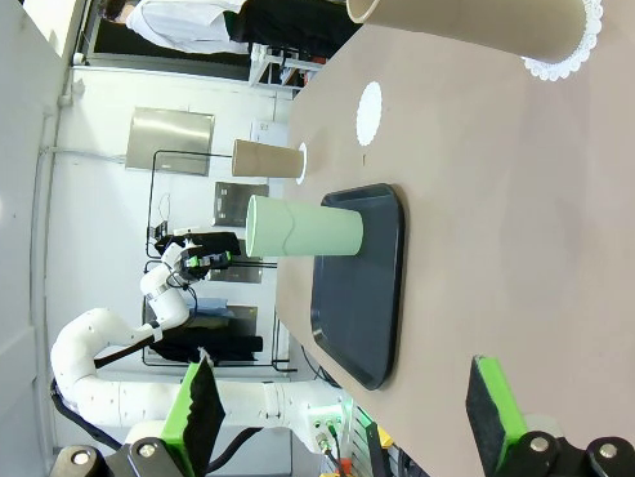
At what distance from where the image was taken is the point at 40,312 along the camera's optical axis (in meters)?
3.613

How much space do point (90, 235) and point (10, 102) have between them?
1.506 metres

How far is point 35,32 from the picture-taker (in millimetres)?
3018

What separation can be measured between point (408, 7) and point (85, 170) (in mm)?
4391

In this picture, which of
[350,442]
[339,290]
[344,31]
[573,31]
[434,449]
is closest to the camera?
[573,31]

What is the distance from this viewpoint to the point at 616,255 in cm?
25.1

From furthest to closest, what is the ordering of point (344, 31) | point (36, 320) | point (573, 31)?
1. point (36, 320)
2. point (344, 31)
3. point (573, 31)

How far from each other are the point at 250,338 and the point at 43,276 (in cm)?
203.7

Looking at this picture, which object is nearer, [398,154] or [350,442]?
[398,154]

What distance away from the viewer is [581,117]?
0.924 ft

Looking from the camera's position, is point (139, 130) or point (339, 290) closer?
point (339, 290)

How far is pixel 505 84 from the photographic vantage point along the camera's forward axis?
1.202ft

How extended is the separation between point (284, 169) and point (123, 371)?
3784mm

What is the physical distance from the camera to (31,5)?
3.525 meters

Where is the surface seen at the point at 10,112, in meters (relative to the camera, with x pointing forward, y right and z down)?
(2.883, -2.292, -0.930)

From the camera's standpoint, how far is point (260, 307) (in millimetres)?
4412

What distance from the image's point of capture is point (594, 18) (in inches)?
10.30

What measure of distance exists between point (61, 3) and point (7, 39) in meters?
1.377

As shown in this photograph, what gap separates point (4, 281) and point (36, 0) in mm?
2693

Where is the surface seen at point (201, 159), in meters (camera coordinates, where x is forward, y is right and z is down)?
(4.330, -1.108, -0.753)

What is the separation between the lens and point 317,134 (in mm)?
942

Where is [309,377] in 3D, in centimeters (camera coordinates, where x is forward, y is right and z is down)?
(387.4, -7.2, 118.0)

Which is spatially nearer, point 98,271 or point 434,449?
point 434,449
